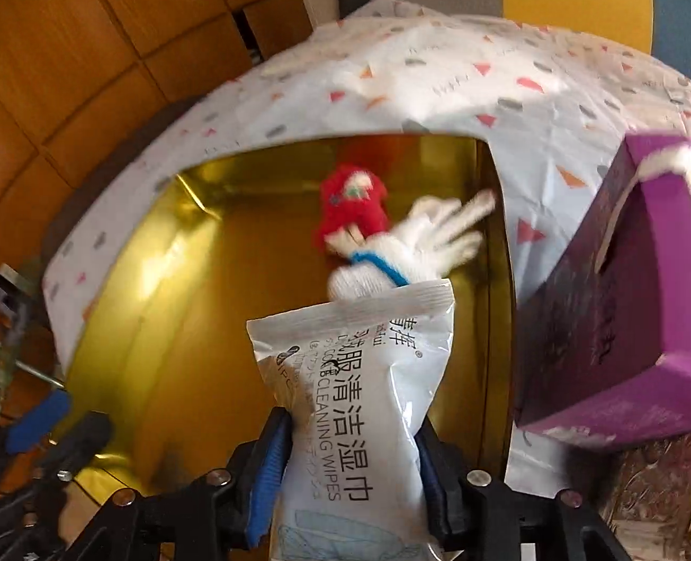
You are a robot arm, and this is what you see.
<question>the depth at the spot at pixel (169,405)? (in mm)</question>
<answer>196 mm.</answer>
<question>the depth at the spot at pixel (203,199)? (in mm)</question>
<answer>308 mm.</answer>
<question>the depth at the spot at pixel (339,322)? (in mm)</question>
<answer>124 mm.</answer>
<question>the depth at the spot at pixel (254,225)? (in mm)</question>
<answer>273 mm.</answer>
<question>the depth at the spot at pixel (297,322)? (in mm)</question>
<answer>131 mm.</answer>
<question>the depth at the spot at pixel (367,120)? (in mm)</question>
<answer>319 mm.</answer>
